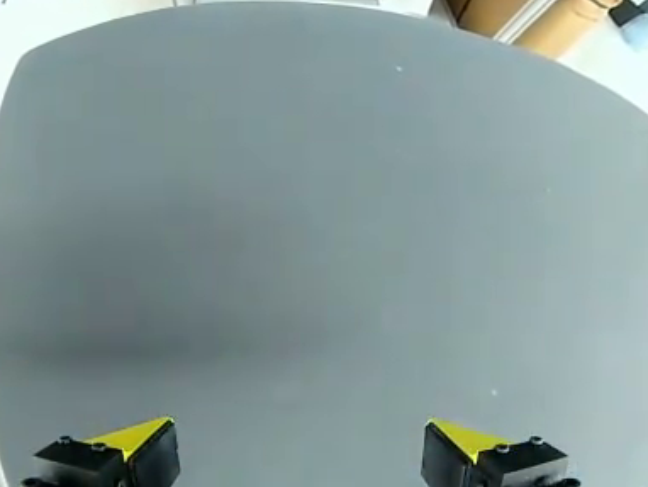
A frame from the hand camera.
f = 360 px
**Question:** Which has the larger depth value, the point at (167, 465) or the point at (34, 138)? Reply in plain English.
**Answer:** Comparing the point at (167, 465) with the point at (34, 138), the object at greater depth is the point at (34, 138).

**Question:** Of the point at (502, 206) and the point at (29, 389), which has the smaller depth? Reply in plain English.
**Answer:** Comparing the point at (502, 206) and the point at (29, 389), the smaller distance from the camera belongs to the point at (29, 389).

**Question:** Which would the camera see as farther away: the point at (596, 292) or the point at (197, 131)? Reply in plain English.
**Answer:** Out of the point at (596, 292) and the point at (197, 131), the one further from the camera is the point at (596, 292).

